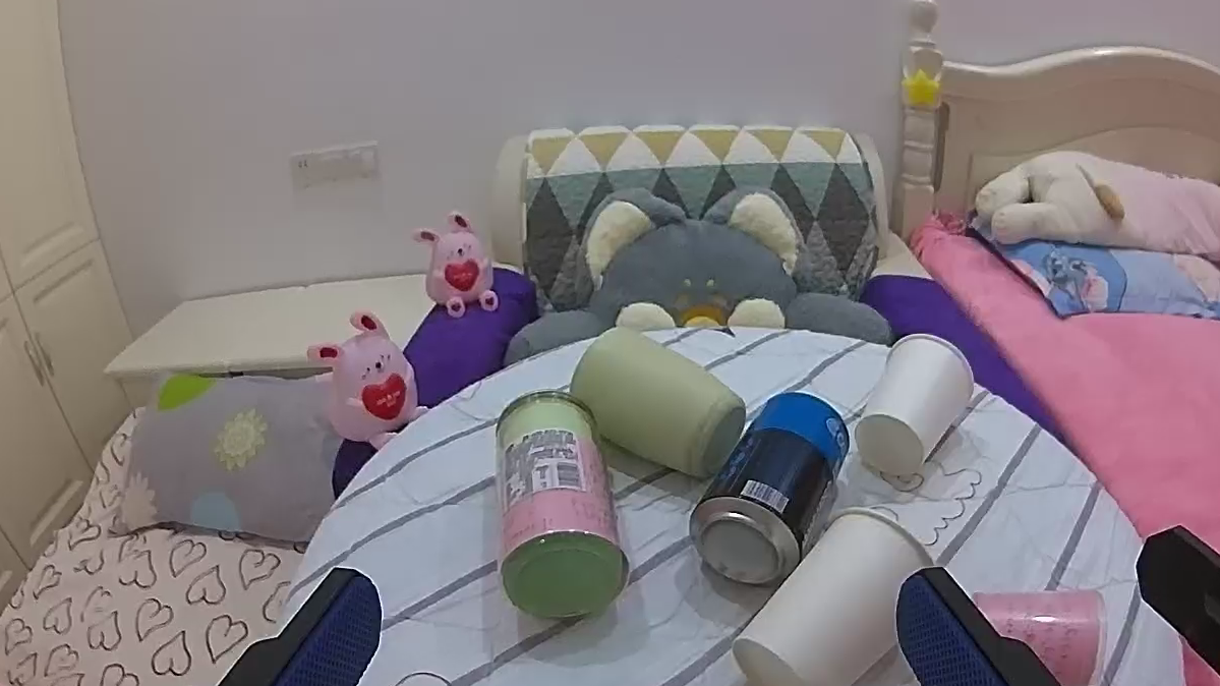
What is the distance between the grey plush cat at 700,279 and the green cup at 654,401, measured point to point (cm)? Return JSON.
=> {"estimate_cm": 61.1}
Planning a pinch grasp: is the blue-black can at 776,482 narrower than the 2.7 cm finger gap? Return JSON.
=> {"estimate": false}
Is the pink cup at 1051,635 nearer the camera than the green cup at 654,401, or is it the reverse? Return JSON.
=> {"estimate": "pink cup"}
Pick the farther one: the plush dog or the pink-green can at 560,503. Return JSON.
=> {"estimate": "plush dog"}
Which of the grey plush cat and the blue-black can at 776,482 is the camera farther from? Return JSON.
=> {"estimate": "grey plush cat"}
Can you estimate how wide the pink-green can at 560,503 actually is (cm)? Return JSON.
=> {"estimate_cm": 5.8}
